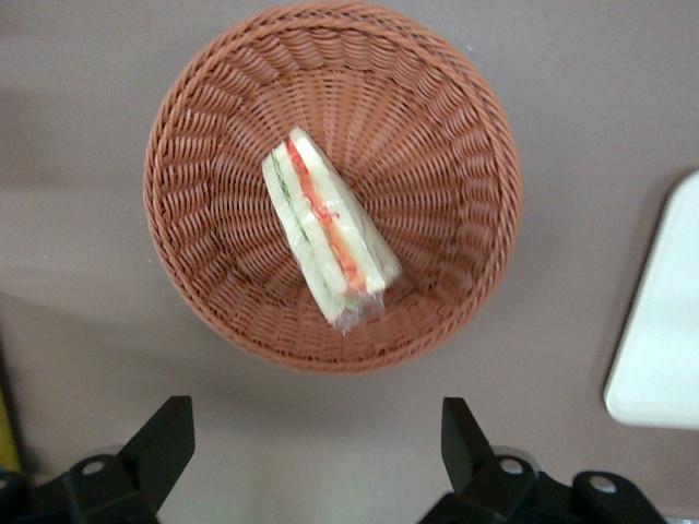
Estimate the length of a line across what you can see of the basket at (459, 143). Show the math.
True size ≈ 28.5 cm
Edges: (144, 187), (519, 187)
Size in pixels = 519 - 144 = 375 px
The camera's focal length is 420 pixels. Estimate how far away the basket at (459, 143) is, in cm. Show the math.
Depth = focal length * true size / size in pixels = 420 * 28.5 / 375 = 31.9 cm
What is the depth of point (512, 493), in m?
0.094
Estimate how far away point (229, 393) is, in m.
0.462
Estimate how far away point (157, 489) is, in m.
0.121
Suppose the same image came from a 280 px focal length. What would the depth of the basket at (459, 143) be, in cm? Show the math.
Depth = focal length * true size / size in pixels = 280 * 28.5 / 375 = 21.3 cm
